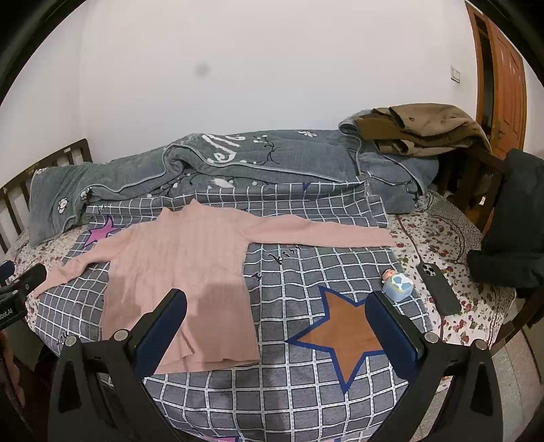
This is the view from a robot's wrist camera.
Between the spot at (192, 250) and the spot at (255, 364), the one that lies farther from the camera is the spot at (192, 250).
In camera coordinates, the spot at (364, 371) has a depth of 24.7 centimetres.
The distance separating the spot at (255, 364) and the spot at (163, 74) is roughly 118.6 centimetres.
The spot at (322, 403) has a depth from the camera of 22.1 centimetres.
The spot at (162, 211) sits 59.8 centimetres from the camera.
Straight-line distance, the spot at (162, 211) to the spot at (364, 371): 66.8 centimetres.
